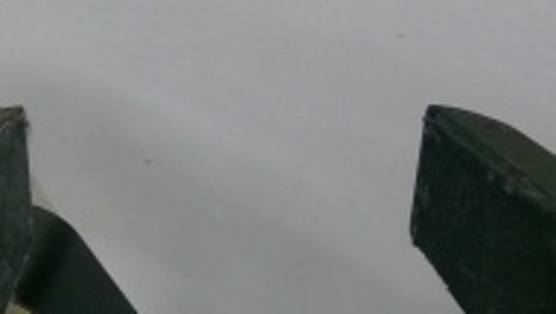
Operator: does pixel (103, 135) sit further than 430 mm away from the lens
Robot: no
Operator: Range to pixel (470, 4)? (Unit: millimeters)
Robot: 250
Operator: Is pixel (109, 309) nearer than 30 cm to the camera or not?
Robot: yes
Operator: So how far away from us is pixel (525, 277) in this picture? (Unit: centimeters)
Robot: 8.2
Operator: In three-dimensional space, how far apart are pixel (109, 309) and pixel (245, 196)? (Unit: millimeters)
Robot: 72
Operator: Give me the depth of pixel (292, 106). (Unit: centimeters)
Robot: 22.7
